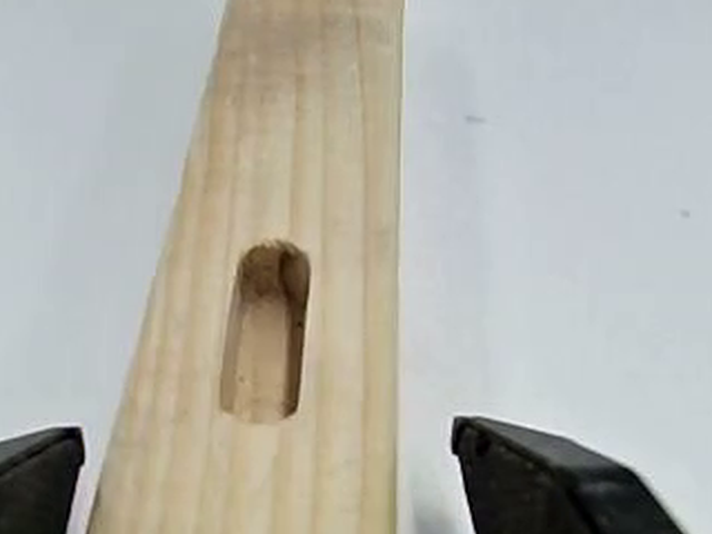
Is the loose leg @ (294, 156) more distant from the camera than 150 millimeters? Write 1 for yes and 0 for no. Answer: 0
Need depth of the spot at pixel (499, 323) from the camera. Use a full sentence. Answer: Judging by eye, the spot at pixel (499, 323) is 135 millimeters from the camera.
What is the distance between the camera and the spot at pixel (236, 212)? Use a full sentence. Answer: The camera sees the spot at pixel (236, 212) at a depth of 110 millimeters.
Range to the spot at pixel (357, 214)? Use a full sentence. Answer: Judging by eye, the spot at pixel (357, 214) is 112 millimeters from the camera.
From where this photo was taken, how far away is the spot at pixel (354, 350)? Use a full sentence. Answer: The picture puts the spot at pixel (354, 350) at a depth of 97 millimeters.
